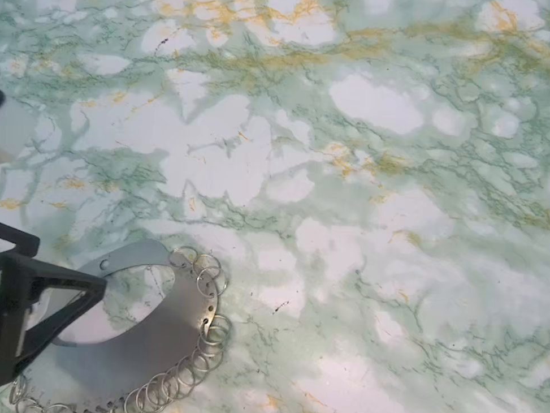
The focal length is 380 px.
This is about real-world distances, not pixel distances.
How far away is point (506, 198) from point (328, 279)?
0.14 m

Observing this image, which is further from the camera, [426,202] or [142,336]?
[142,336]

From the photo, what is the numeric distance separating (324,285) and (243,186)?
10.8 centimetres

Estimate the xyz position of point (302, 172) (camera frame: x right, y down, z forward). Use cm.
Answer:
(2.5, -2.5, 32.1)

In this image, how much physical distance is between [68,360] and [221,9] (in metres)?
0.34

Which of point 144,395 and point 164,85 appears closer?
point 144,395

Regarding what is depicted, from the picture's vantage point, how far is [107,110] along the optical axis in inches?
15.79

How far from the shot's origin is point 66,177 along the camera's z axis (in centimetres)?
38.4

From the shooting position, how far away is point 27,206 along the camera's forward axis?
38.3 centimetres

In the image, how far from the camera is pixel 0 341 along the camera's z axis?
0.21 m

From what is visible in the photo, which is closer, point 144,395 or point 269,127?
point 144,395

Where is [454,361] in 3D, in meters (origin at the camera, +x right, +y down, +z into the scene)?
(0.121, 0.098, 0.241)

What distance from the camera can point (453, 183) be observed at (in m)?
0.28

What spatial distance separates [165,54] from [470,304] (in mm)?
357

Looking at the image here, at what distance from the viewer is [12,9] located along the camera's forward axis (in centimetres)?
49.7

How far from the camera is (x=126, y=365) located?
301mm

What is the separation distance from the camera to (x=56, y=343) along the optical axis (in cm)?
32.3

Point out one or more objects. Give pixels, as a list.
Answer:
- ring (212,343)
